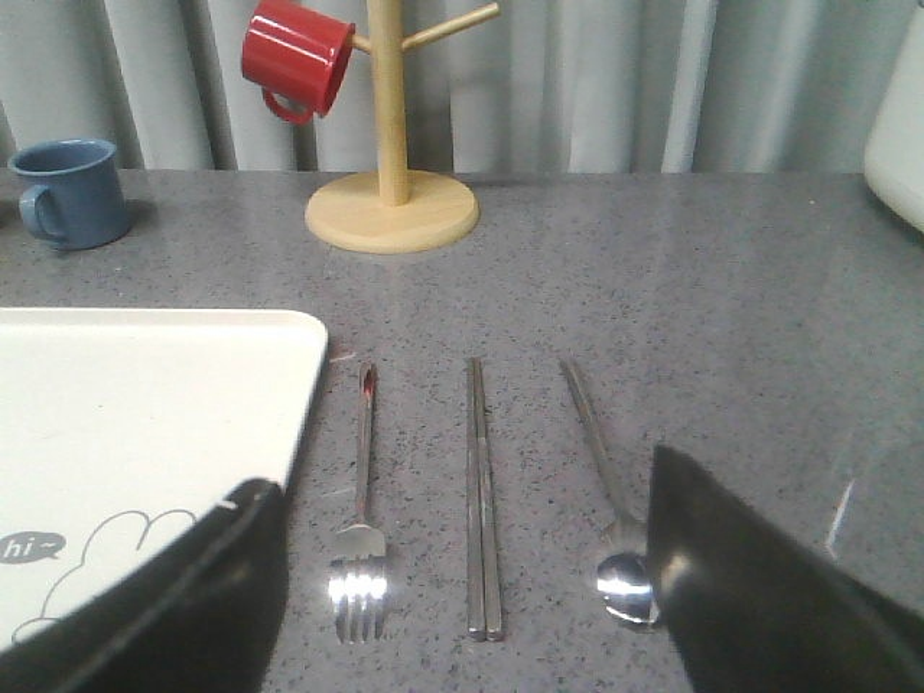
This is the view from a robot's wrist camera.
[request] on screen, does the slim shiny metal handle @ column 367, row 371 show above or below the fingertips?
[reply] above
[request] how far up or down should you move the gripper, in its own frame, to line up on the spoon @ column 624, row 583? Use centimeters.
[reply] 14.1 down
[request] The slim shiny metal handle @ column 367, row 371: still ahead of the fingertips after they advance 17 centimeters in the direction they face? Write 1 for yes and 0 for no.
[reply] 1
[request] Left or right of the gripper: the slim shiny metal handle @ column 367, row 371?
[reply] left
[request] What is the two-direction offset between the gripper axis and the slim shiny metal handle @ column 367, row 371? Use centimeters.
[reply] 6.0 to the left, 10.5 down
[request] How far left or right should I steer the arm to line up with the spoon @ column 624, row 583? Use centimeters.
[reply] 6.8 to the right
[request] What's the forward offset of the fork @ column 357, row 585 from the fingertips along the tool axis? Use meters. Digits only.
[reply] 0.153
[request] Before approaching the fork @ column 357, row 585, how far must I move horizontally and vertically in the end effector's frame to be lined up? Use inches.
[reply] 1.9 to the left, 5.6 down
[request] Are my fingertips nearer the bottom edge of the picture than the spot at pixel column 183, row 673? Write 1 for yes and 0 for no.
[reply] 0
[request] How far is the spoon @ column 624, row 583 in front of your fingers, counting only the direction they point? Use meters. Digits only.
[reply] 0.155
